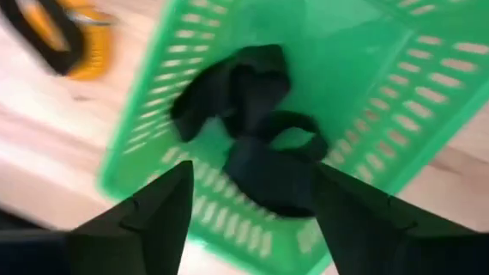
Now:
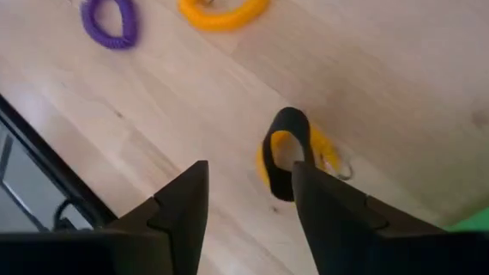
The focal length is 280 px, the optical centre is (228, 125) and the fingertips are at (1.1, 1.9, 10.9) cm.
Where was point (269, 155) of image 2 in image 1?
[26, 24]
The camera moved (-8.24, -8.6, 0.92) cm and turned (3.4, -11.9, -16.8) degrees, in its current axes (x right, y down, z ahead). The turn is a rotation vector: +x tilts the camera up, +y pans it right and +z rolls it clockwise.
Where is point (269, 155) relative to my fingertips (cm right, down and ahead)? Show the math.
Same point in image 1: (26, 24)
Lens distortion: small
Corrected for the turn = (26, 24) rotated by (-3.4, 11.9, 16.8) degrees = (136, 12)
Shift in y = 12 - 155 = -143 px
Pixels from centre = 12 - 125 = -113 px
Depth = (focal length * move down - pixels from centre * move ahead) / shift = (280 * (-8.6) - (-113) * 0.92) / (-143) = (-2408 - (-103.96)) / (-143) = -2304.04 / (-143) = 16.1 cm
Right of the camera = (x - centre x) * depth / focal length = (269 - 228) * 16.1 / 280 = 2.4 cm
Down from the camera = (y - centre y) * depth / focal length = (155 - 125) * 16.1 / 280 = 1.7 cm
From the fingertips = (right, down, depth) - fingertips = (2.4, 1.7, 16.1) - (1.1, 1.9, 10.9) = (1.3, -0.2, 5.2) cm
Would the fingertips close on that exact spot? no
